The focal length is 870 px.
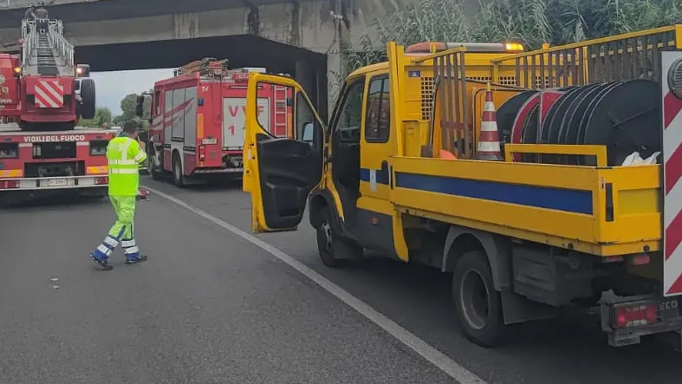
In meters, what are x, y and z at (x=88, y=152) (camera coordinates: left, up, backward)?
(4.75, 0.77, -16.60)

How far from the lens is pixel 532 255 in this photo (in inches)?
210

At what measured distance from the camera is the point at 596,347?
5988mm

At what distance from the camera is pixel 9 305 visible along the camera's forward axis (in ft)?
26.0

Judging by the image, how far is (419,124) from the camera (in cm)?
716

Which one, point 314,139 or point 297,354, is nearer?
point 297,354

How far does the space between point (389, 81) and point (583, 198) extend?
10.2 feet

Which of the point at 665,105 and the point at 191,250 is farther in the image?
the point at 191,250

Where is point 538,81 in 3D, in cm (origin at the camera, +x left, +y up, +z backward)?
(-162, 91, -709)

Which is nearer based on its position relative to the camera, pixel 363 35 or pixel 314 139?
pixel 314 139

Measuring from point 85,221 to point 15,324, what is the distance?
7394 millimetres

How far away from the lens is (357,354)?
19.6 feet

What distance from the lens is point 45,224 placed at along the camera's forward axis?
1400cm

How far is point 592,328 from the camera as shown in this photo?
256 inches

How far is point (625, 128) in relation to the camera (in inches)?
197

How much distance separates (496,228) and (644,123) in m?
1.14

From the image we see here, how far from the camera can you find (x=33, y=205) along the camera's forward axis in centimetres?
1753

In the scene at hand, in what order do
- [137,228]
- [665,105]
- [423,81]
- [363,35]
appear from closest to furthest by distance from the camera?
1. [665,105]
2. [423,81]
3. [137,228]
4. [363,35]

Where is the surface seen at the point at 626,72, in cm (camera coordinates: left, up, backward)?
(-193, 81, -583)

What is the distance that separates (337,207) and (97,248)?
11.2 ft

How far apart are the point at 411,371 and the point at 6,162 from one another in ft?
40.9

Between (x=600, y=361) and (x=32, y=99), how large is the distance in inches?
547

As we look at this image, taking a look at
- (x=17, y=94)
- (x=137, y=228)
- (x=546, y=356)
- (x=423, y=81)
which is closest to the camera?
(x=546, y=356)
